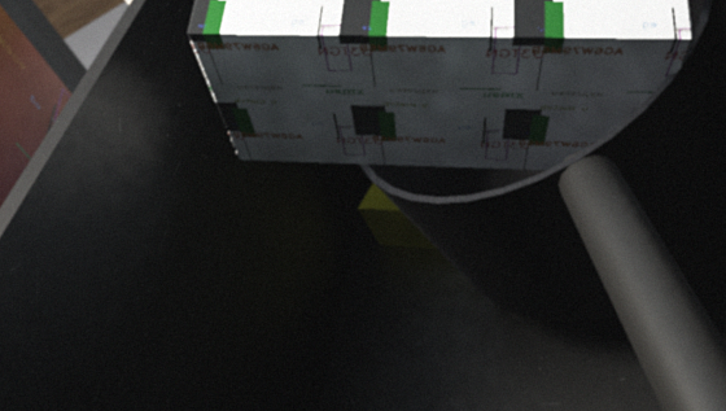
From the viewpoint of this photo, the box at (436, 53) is 31.0 cm away.
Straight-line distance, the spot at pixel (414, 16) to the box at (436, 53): 1.6 cm.
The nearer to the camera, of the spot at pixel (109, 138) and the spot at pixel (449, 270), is the spot at pixel (109, 138).
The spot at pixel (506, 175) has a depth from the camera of 46.5 cm.
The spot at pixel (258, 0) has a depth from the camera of 31.6 cm.
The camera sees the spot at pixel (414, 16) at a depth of 30.6 cm.
